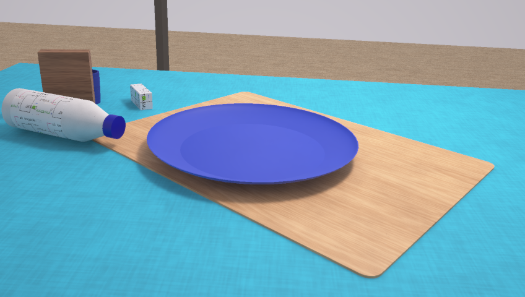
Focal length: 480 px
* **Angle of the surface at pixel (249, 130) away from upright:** 90 deg
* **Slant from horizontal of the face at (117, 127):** 90 deg
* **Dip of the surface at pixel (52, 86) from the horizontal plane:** 90 deg
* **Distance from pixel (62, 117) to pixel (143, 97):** 17.2 centimeters
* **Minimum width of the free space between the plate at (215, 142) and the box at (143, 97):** 9.2 centimeters
